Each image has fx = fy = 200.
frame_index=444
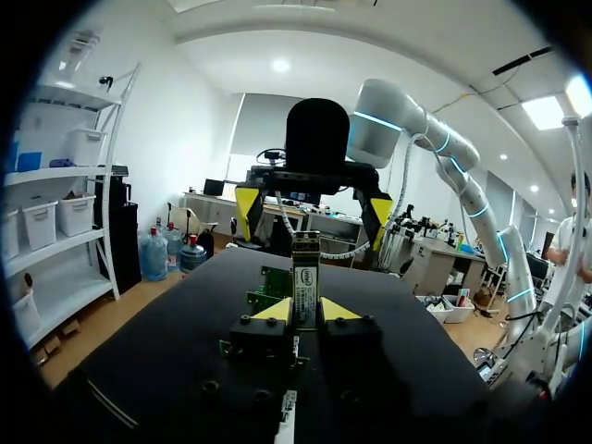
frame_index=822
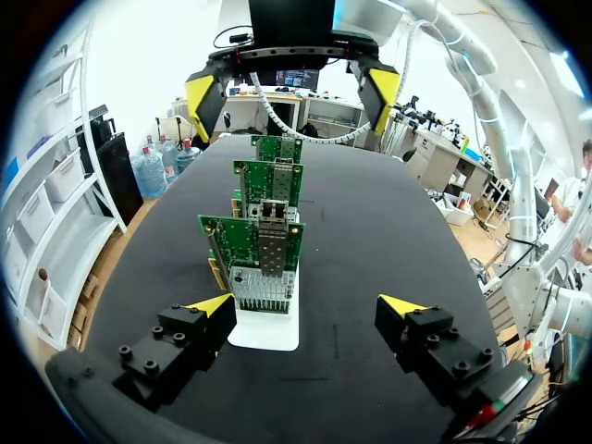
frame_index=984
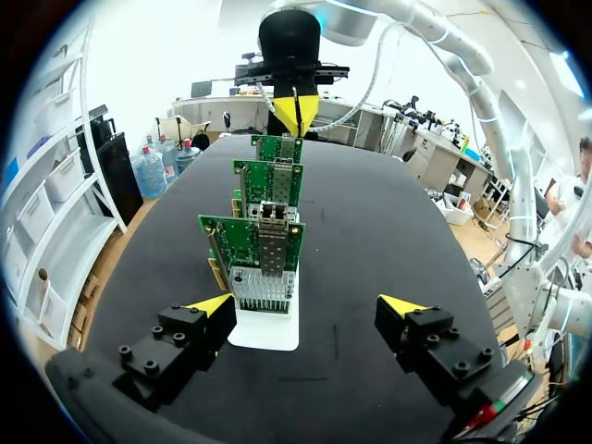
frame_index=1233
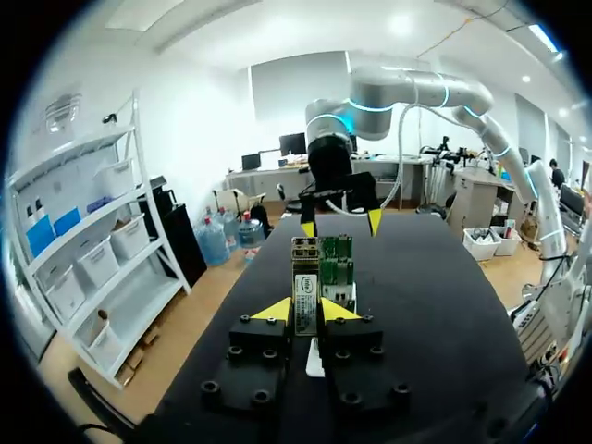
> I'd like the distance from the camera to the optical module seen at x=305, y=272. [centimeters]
~11 cm
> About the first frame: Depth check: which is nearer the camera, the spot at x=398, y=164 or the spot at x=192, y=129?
the spot at x=192, y=129
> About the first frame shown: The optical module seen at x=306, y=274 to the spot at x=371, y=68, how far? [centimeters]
~238 cm
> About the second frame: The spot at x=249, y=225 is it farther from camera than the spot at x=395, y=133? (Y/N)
N
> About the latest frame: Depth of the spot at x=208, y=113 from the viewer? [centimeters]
~213 cm
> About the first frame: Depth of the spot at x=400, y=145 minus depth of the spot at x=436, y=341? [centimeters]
~245 cm
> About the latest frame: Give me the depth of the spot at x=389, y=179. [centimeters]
~255 cm
